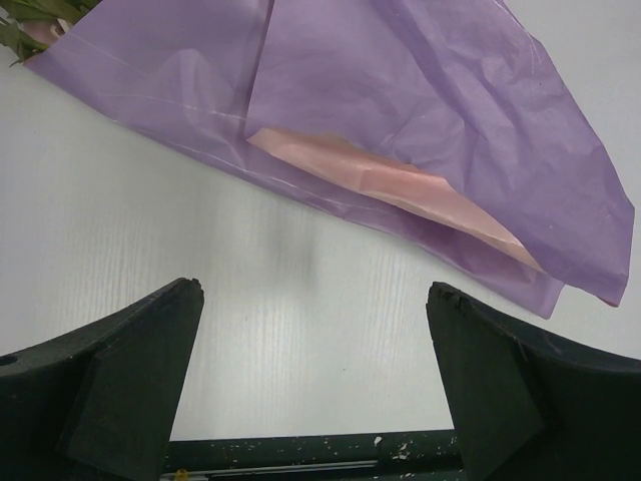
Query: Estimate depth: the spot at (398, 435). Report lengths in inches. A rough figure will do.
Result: 13 in
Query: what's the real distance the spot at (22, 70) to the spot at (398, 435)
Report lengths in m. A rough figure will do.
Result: 0.38 m
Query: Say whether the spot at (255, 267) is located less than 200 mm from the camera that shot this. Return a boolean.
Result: false
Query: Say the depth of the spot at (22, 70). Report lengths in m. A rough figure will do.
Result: 0.25 m
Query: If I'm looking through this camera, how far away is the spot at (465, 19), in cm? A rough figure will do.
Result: 26 cm
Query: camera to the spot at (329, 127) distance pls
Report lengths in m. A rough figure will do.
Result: 0.24 m
